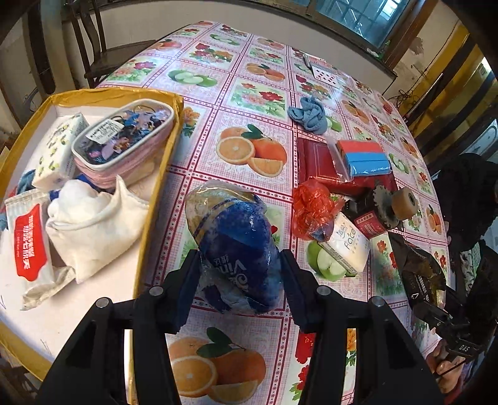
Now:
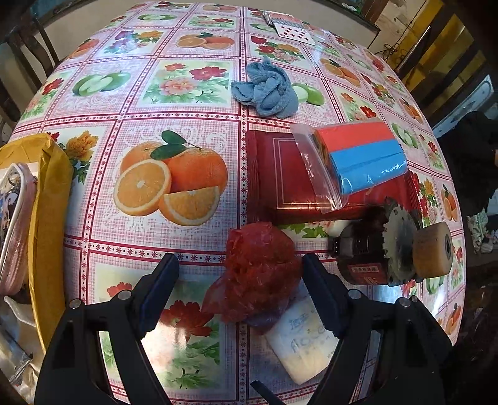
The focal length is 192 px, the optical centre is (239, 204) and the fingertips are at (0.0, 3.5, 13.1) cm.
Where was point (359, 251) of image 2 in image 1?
[361, 208]
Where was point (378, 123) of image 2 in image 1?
[374, 143]
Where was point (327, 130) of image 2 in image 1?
[344, 142]
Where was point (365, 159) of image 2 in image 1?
[364, 160]
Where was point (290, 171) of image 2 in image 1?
[323, 161]
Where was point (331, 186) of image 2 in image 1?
[345, 170]
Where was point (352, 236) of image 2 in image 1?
[355, 202]
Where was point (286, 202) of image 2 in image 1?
[321, 175]
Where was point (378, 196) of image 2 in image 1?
[372, 183]
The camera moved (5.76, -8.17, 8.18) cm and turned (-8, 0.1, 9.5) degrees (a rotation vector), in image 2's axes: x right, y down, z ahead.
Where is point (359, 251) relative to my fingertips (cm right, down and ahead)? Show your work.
In image 1: (361, 208)
Lens distortion: too large to triangulate
Depth ≈ 11.5 cm
Right of the camera ≈ 8.6 cm
Down from the camera ≈ 3.4 cm
Offset = (right, down, depth) - fingertips = (8.6, 3.4, 11.5) - (0.0, 3.5, 13.1) = (8.6, -0.1, -1.6) cm
Between the fingers? no
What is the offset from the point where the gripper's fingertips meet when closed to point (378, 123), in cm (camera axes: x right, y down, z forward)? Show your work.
In image 1: (374, 143)
Lens distortion: too large to triangulate
Depth ≈ 12.6 cm
Right of the camera ≈ 12.4 cm
Down from the camera ≈ -7.2 cm
Offset = (right, down, depth) - fingertips = (12.4, -7.2, 12.6) - (0.0, 3.5, 13.1) = (12.4, -10.7, -0.5) cm
Between the fingers? no
